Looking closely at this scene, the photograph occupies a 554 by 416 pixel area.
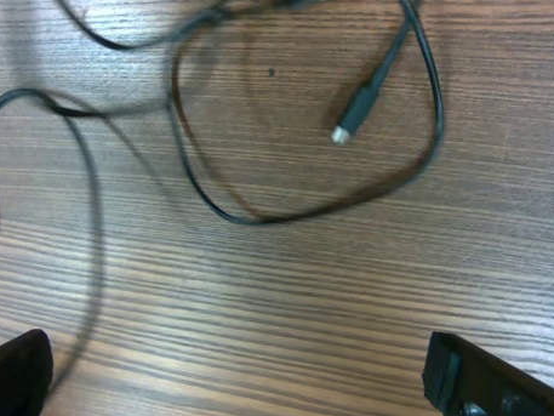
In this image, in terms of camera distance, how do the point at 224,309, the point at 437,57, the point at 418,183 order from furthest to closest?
the point at 224,309
the point at 418,183
the point at 437,57

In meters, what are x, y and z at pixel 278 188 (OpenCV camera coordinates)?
(0.000, -0.011, 0.224)

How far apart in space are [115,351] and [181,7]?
0.246m

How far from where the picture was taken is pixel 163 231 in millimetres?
247

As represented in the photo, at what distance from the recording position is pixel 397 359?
251mm

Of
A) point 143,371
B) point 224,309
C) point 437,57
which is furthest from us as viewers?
point 143,371

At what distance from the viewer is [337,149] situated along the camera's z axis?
210mm

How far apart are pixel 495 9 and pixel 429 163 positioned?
7.2 centimetres

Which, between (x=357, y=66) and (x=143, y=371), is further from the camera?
(x=143, y=371)

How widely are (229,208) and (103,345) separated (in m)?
0.162

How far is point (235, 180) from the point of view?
226 mm

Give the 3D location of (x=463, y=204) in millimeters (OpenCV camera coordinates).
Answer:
(95, -2, 210)

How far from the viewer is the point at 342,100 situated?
0.201 meters

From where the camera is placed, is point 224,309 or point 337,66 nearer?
point 337,66

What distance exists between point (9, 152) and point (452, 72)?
267 mm

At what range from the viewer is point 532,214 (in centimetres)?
20.6

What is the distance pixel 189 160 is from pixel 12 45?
0.415 feet

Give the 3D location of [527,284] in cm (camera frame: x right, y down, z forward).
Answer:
(13.3, 4.1, 21.9)

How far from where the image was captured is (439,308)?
0.765ft

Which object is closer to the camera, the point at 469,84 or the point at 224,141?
the point at 469,84

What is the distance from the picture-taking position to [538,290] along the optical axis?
219 mm

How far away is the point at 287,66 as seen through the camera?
0.655ft

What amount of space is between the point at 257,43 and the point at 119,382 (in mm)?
275
